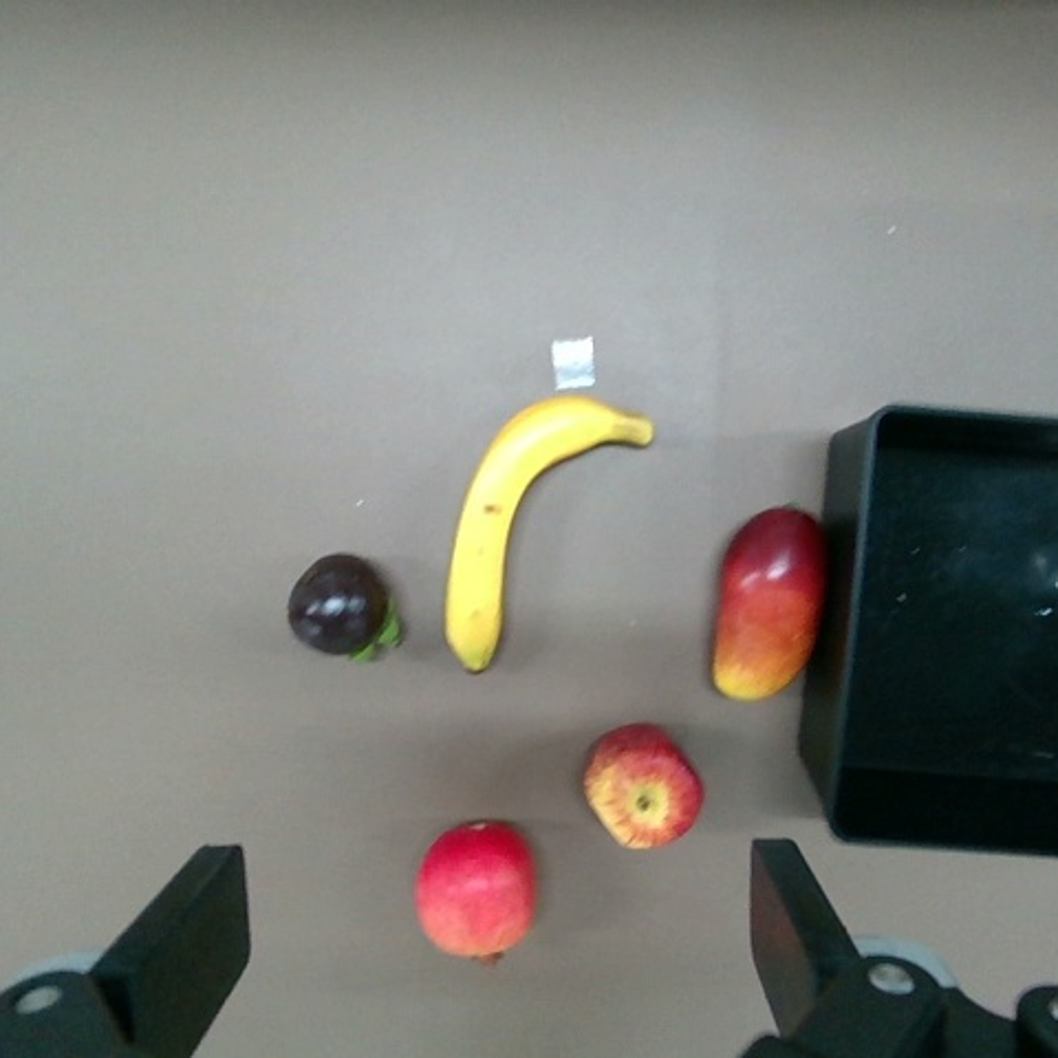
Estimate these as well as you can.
How wide does the pomegranate located at (x=474, y=891) measure? -> About 7.3 cm across.
Estimate how far the box located at (x=1032, y=671) lies from the pomegranate located at (x=474, y=891) in the physical scene. -> Around 38.4 cm.
